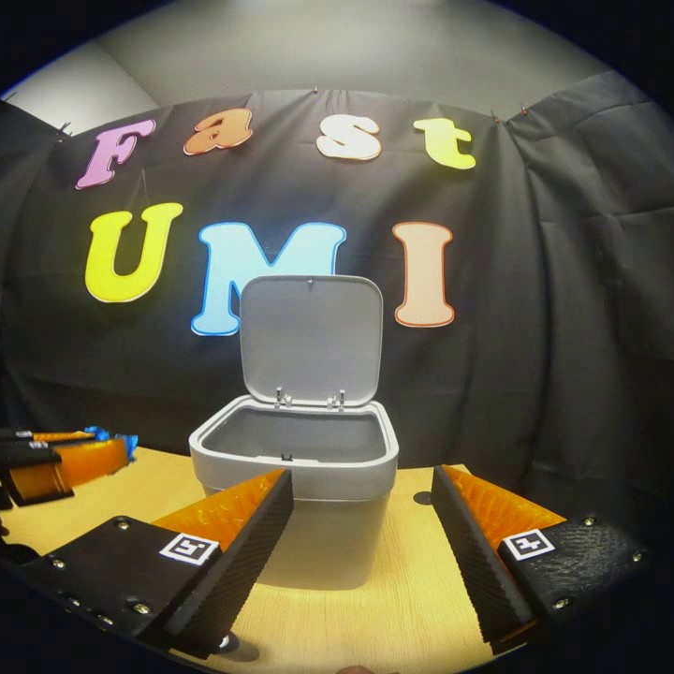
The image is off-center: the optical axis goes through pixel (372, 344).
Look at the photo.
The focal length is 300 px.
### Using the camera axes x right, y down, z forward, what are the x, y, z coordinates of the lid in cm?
[-7.4, -1.5, 38.1]

